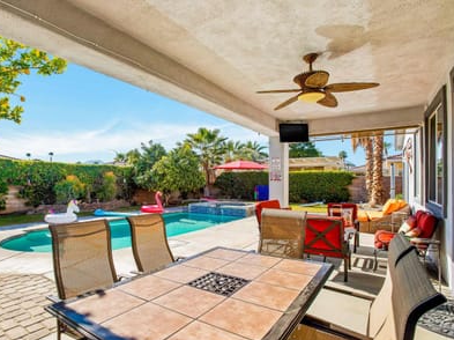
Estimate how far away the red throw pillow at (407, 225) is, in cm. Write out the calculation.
Endpoints: (398, 232), (414, 218)
Actual size ≈ 36.7 cm
Apparent size = √((414 − 398)² + (232 − 218)²) = 21 px
Focal length ≈ 270 px
Distance = focal length × actual size / apparent size = 270 × 36.7 / 21 = 471.9 cm
